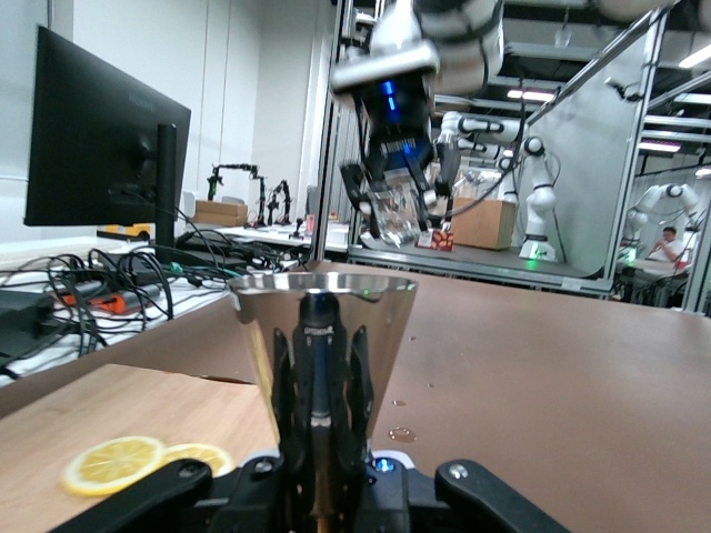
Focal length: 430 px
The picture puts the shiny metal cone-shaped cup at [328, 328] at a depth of 3.7 inches.
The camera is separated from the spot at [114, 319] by 24.3 inches.
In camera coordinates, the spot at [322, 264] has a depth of 53.2 inches.
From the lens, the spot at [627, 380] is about 24.5 inches away.
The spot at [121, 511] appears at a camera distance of 3.8 inches.
